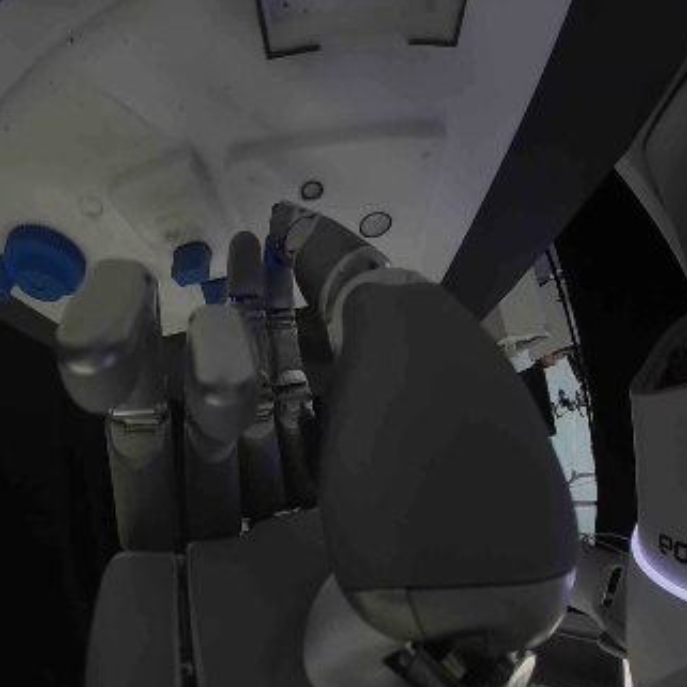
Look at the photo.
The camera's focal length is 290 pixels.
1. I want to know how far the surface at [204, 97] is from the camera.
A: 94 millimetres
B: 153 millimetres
A
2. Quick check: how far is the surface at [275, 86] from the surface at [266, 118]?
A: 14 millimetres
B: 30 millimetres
A
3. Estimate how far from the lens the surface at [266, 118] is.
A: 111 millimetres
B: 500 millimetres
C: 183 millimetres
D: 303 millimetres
A
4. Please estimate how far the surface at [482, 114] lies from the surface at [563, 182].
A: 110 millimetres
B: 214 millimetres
A
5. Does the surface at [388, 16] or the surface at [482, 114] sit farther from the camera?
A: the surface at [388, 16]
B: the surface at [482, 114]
B
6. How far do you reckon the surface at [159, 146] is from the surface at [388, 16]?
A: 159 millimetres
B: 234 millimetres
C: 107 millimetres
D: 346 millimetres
C
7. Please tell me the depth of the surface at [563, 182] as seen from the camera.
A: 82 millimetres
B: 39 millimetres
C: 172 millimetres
C
